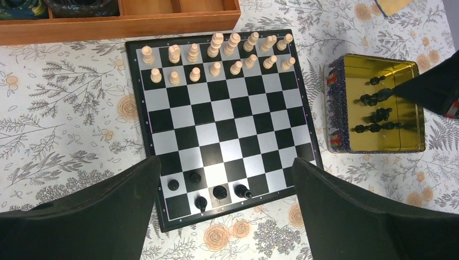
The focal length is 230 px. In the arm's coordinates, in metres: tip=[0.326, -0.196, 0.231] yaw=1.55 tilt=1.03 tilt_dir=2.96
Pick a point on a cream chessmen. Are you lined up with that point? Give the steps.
Cream chessmen: pixel (147, 51)
Spot straight below the gripper: (192, 163)
Gap right in the image: about -0.069 m
Gap up in the image: about 0.151 m
Image right, in the arm's axes = (cos(yaw), sin(yaw)) = (cos(1.55), sin(1.55)) = (0.021, 1.000)
Image up, in the arm's axes = (-sin(yaw), cos(yaw)) = (-1.000, 0.021)
Move = gap right * image right + gap up * image up = -0.069 * (0.021, 1.000) + 0.151 * (-1.000, 0.021) = (-0.152, -0.066) m
Target = tip + move = (0.326, -0.196) + (-0.152, -0.066) = (0.174, -0.262) m
Length of the move = sqrt((-0.152)^2 + (-0.066)^2) = 0.166 m
Lined up (within 0.02 m)? 0.166 >= 0.02, so no
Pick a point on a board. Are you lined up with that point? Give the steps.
Board: pixel (228, 130)
Spot straight below the gripper: (192, 163)
Gap right in the image: about 0.055 m
Gap up in the image: about 0.052 m
Image right, in the arm's axes = (cos(yaw), sin(yaw)) = (cos(1.55), sin(1.55)) = (0.021, 1.000)
Image up, in the arm's axes = (-sin(yaw), cos(yaw)) = (-1.000, 0.021)
Move = gap right * image right + gap up * image up = 0.055 * (0.021, 1.000) + 0.052 * (-1.000, 0.021) = (-0.051, 0.056) m
Target = tip + move = (0.326, -0.196) + (-0.051, 0.056) = (0.275, -0.140) m
Length of the move = sqrt((-0.051)^2 + 0.056^2) = 0.076 m
Lined up (within 0.02 m)? 0.076 >= 0.02, so no
